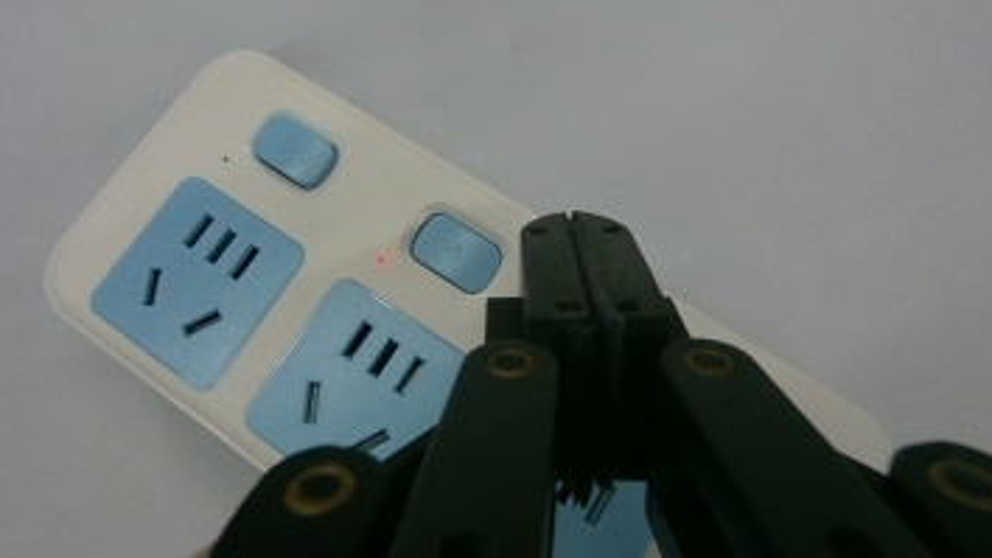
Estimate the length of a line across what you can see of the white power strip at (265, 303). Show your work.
Actual span: about 6.9 cm
Opposite edges: (194, 414), (382, 125)
Apparent span = sqrt((382 - 194)^2 + (414 - 125)^2) = 345 px
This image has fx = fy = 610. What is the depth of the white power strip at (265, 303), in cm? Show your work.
Depth = focal length * actual span / apparent span = 610 * 6.9 / 345 = 12.2 cm
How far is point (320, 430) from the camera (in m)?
0.12
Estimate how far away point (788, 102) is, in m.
0.16
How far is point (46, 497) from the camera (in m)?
0.14
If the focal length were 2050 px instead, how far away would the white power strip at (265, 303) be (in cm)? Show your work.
Depth = focal length * actual span / apparent span = 2050 * 6.9 / 345 = 41.0 cm
